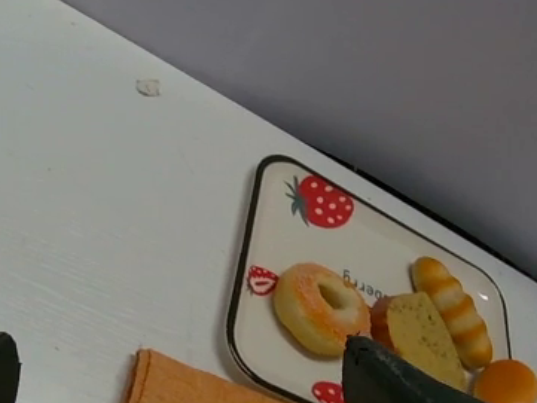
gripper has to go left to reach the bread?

nope

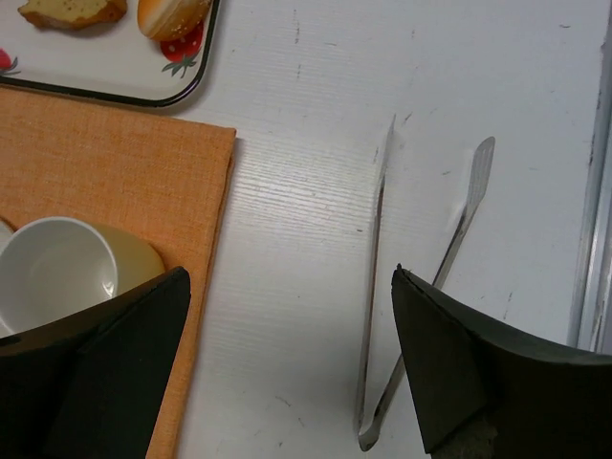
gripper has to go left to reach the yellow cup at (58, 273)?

yep

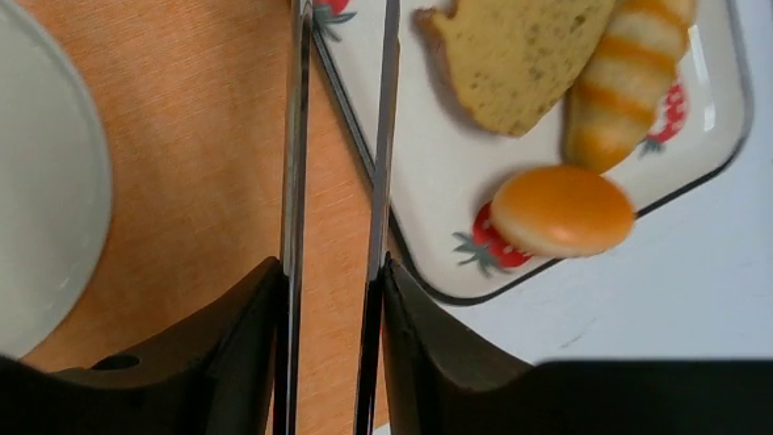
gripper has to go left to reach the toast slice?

nope

